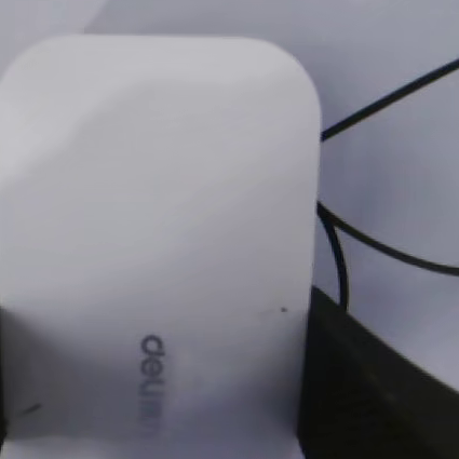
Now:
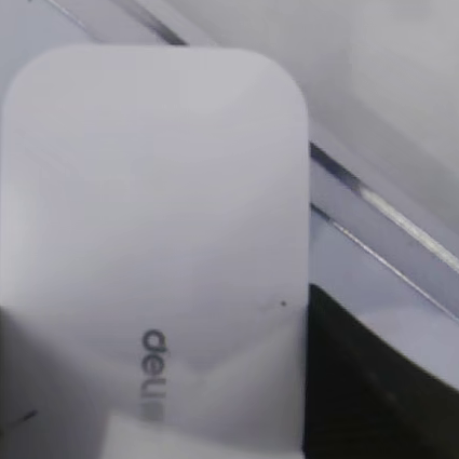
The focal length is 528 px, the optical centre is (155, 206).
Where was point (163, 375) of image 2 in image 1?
moved
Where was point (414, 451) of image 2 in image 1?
on the gripper
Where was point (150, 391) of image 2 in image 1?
moved
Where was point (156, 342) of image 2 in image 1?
moved
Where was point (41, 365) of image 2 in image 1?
moved
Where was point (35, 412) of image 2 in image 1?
moved
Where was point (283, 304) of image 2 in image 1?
moved
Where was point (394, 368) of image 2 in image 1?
on the gripper
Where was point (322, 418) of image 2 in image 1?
on the gripper
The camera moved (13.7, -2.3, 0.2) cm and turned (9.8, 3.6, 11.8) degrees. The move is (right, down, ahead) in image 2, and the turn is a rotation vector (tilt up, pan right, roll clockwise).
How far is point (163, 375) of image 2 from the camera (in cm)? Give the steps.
Same point in image 1: it moved, so can't triangulate
Depth by eye ≈ 10.8 cm
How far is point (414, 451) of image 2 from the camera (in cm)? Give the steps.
Same point in image 1: it moves with the camera, so can't triangulate
Depth by eye ≈ 6.5 cm
